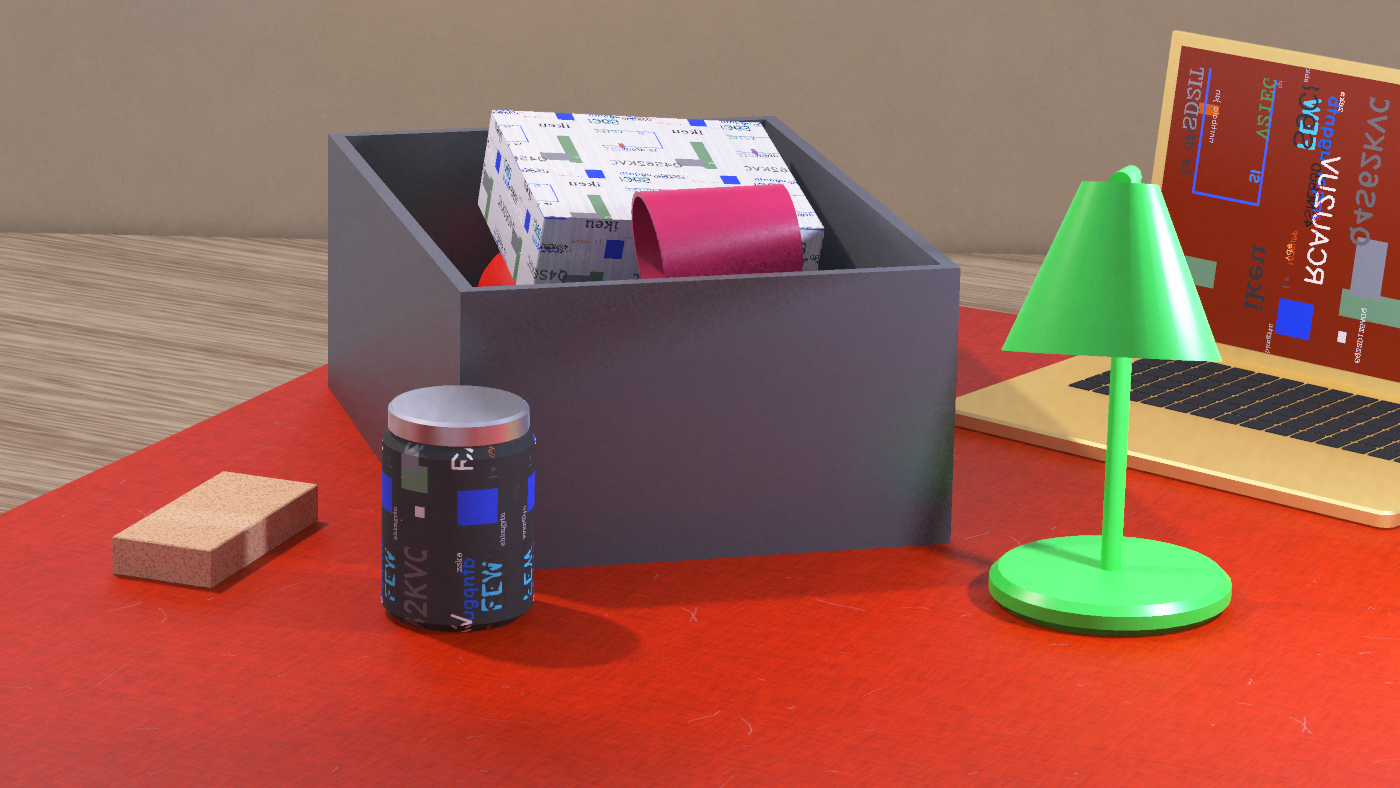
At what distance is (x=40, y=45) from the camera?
6661mm

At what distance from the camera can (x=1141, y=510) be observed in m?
3.042

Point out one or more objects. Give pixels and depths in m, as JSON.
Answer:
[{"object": "jar", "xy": [457, 508], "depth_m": 2.770}, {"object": "cup", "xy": [716, 231], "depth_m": 2.959}]

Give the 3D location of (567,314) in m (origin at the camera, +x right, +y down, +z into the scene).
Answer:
(-0.076, -0.046, 2.868)

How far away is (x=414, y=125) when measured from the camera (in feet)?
21.947

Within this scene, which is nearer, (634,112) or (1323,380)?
(1323,380)

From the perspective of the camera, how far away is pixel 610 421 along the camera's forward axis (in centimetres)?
289.3

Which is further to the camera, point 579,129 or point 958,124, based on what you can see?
point 958,124

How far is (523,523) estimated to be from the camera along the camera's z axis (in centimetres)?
279.5

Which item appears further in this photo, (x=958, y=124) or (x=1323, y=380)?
(x=958, y=124)

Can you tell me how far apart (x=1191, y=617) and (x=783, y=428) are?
272 mm

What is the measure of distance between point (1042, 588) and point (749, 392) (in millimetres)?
214

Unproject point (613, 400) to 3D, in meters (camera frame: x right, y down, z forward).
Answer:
(-0.050, 0.004, 2.890)

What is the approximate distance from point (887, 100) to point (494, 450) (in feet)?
12.948

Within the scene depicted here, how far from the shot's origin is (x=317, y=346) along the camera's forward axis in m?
6.221

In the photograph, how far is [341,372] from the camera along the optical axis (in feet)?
10.551

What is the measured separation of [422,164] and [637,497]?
0.408 meters

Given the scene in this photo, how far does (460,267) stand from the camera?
10.684ft
